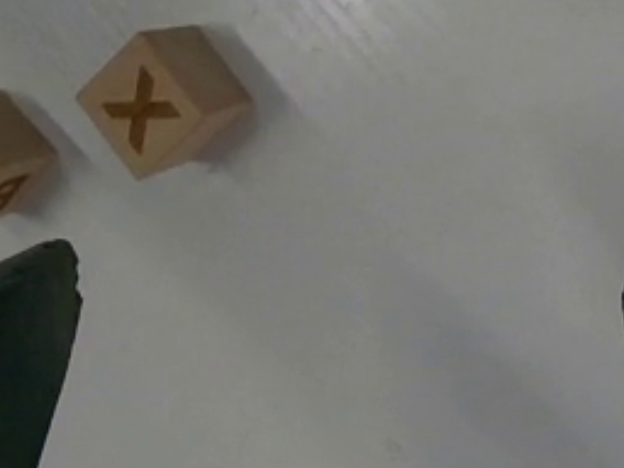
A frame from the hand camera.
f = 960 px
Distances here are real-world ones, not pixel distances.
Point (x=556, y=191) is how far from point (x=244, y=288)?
approximately 10.2 centimetres
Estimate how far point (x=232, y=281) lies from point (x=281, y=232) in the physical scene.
approximately 2.4 centimetres
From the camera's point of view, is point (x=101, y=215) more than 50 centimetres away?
no
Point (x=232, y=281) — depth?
approximately 30.1 centimetres
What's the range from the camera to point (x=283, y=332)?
approximately 29.9 centimetres
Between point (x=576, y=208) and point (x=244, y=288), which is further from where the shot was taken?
point (x=244, y=288)
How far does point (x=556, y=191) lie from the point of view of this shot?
approximately 25.4 centimetres
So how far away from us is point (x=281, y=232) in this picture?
approximately 29.0 centimetres
